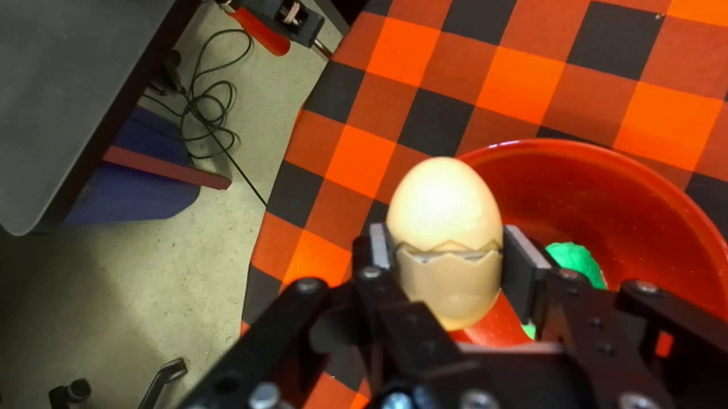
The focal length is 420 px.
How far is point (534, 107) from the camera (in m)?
0.262
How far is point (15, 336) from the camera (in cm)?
153.6
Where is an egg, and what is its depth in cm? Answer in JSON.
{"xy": [443, 215], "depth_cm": 14.8}
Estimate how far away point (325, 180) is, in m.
0.309
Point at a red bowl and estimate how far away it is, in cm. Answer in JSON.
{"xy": [582, 196], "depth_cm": 22.4}
